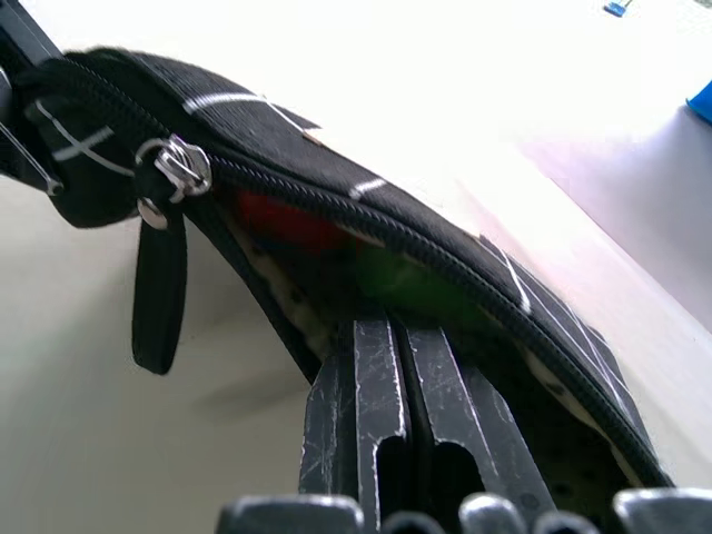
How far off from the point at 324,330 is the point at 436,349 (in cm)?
3.7

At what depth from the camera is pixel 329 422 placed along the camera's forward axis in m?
0.06

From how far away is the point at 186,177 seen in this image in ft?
0.27

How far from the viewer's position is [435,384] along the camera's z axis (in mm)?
65

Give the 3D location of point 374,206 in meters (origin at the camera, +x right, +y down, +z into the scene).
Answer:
(0.004, -0.011, 0.079)

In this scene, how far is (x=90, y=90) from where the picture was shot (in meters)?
0.09

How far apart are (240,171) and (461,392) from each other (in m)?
0.05

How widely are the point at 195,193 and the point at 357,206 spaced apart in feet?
0.11

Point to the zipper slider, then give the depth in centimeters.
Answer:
(178, 167), 8.3 centimeters

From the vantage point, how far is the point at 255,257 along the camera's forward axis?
0.10 metres

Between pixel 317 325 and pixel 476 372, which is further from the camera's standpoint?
pixel 317 325

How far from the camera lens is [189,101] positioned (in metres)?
0.09

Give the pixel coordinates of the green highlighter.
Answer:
(405, 285)

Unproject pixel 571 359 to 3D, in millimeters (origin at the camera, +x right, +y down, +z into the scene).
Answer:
(40, 17, 79)

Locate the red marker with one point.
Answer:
(283, 217)

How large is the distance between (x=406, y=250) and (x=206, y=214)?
0.04 m

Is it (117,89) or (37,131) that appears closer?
(117,89)

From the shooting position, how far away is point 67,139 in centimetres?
11.9

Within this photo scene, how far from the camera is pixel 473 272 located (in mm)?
77

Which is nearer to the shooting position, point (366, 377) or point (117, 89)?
point (366, 377)
